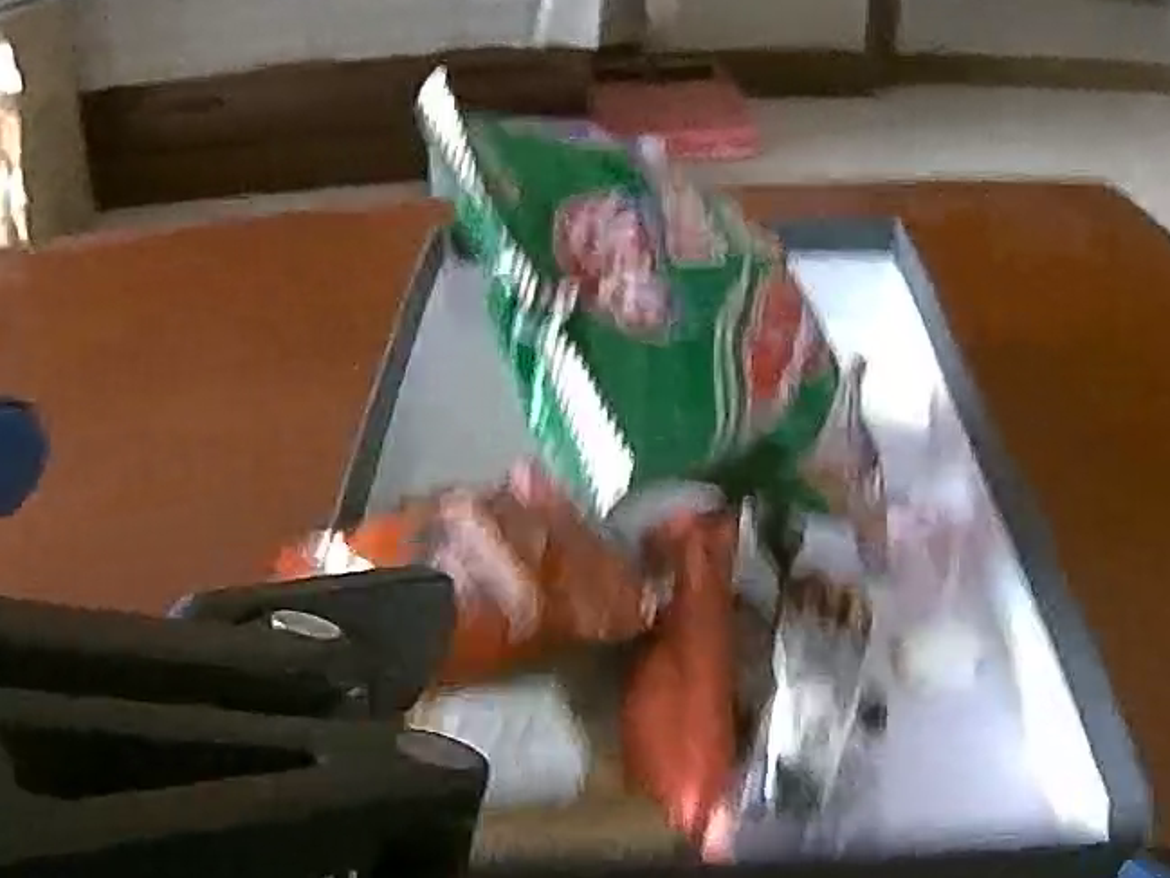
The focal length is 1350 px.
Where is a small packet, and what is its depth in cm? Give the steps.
Position in the image: (541, 583)
Edges: (440, 495), (497, 679)
Size in the image = √((497 − 440)² + (679 − 495)²) = 193 px
True size ≈ 4.4 cm
Distance = focal length × true size / size in the image = 1350 × 4.4 / 193 = 30.8 cm
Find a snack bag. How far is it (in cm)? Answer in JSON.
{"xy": [660, 339], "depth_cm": 28.7}
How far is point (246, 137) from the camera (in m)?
1.799
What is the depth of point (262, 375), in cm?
44.1
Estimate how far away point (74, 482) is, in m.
0.389
